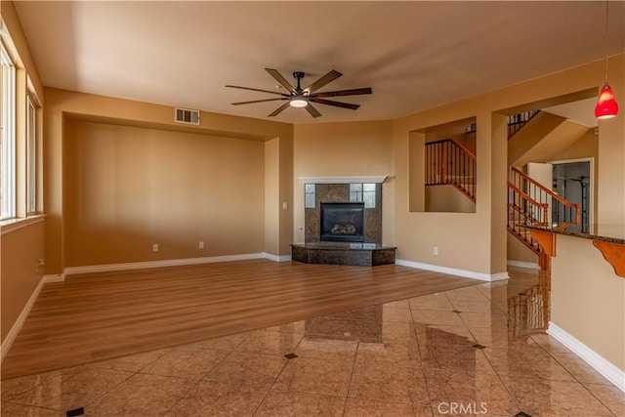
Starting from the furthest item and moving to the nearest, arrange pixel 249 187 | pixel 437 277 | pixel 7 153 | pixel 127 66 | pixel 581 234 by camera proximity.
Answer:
pixel 249 187 > pixel 437 277 > pixel 127 66 > pixel 7 153 > pixel 581 234

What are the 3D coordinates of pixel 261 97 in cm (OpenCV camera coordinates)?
(-77, -168, 521)

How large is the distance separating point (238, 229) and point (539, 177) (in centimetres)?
694

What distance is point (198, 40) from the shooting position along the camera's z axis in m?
3.48

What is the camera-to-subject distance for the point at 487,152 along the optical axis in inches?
203

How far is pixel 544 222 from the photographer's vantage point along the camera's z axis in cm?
615

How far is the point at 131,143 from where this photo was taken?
5.93m

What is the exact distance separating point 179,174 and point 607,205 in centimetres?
626

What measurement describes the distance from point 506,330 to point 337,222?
426 centimetres

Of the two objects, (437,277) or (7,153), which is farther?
(437,277)

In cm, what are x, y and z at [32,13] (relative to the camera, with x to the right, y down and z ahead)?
(-245, -171, 301)

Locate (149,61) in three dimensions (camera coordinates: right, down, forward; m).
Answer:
(-1.88, -1.70, 3.98)

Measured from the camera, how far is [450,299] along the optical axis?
4137 millimetres

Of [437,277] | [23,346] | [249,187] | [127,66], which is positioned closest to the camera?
[23,346]

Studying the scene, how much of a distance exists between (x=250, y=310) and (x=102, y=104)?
3.98 meters

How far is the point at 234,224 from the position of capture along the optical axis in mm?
6922

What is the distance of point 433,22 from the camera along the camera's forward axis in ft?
10.2

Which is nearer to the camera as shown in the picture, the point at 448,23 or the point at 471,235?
the point at 448,23

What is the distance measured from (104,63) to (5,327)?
2960 millimetres

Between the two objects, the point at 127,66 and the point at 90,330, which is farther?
the point at 127,66

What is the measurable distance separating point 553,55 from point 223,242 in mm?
5833

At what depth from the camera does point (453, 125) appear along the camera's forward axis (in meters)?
5.88

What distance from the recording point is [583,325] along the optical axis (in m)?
2.56
